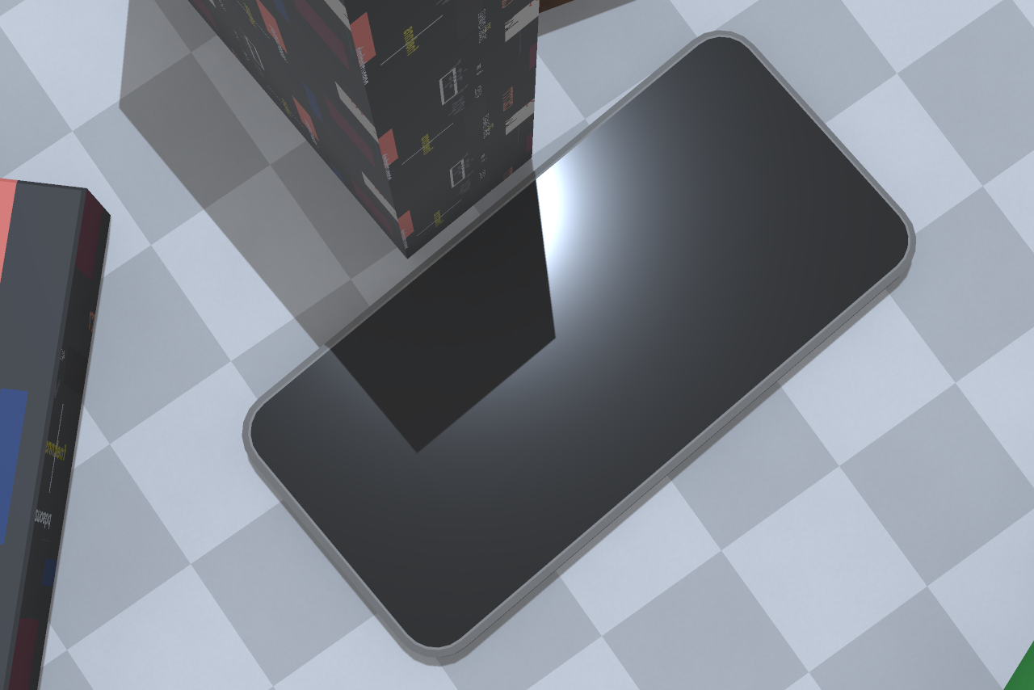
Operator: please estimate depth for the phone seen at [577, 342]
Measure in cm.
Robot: Around 42 centimeters.
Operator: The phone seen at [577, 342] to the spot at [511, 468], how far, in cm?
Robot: Just about 3 centimeters.
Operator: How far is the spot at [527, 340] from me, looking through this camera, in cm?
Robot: 42 centimeters from the camera.
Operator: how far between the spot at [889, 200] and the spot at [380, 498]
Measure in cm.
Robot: It comes to 13 centimeters.
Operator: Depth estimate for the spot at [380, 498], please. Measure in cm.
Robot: Maybe 41 centimeters.
